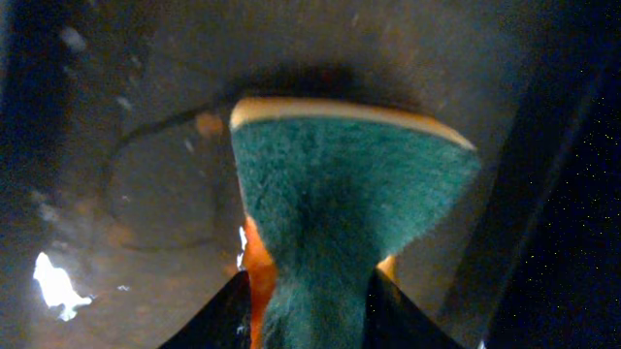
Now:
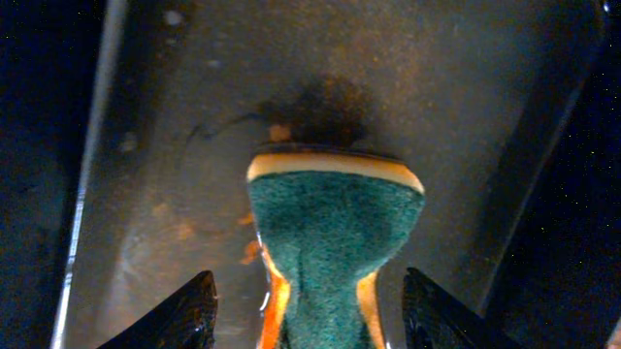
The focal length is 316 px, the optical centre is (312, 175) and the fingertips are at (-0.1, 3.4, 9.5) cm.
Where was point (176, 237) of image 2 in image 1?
[108, 248]
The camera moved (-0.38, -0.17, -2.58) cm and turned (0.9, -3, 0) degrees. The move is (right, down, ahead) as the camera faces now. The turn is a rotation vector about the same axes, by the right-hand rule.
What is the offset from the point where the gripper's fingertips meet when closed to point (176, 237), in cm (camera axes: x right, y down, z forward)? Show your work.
Same point in image 1: (108, 248)
Lens distortion: small
Without the rotation = (108, 248) rotated by (-0.9, 3, 0) degrees = (130, 251)
Parallax in x = 130 - 176 = -46 px
Pixels from centre = 130 - 312 = -182 px
Depth = (focal length * move right - pixels from centre * move ahead) / parallax = (316 * (-0.38) - (-182) * (-2.58)) / (-46) = (-120.08 - 469.56) / (-46) = -589.64 / (-46) = 12.8 cm
Right of the camera = (x - centre x) * depth / focal length = (176 - 312) * 12.8 / 316 = -5.5 cm
Down from the camera = (y - centre y) * depth / focal length = (237 - 175) * 12.8 / 316 = 2.5 cm
Offset = (right, down, depth) - fingertips = (-5.5, 2.5, 12.8) - (-0.1, 3.4, 9.5) = (-5.4, -0.9, 3.3) cm
If I closed now, would that point be between the fingertips? no
